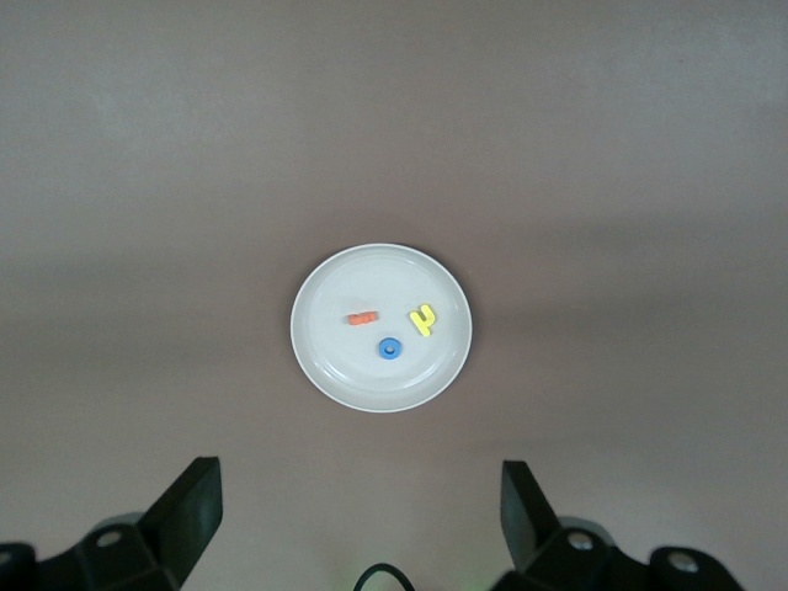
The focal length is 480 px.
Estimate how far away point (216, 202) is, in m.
0.507
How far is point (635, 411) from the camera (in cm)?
57.1
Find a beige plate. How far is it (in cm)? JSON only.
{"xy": [351, 371], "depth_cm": 55.8}
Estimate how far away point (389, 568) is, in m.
0.648
